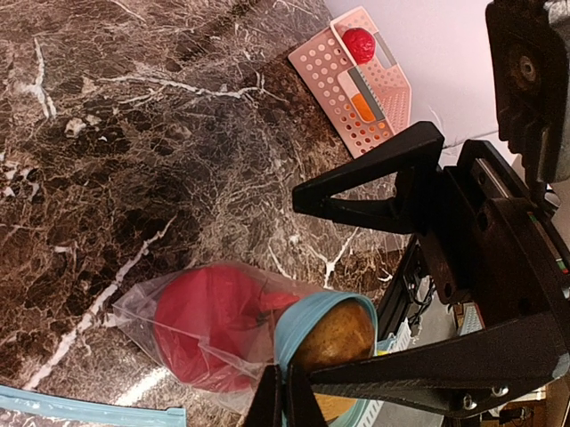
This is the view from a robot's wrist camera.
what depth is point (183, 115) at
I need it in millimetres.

241 mm

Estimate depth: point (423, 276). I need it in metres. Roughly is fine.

0.54 m

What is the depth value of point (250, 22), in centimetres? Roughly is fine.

35 cm

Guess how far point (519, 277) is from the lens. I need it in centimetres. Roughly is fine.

8 cm

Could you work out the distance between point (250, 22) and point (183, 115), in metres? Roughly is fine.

0.20 m

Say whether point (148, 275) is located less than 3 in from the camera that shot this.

No

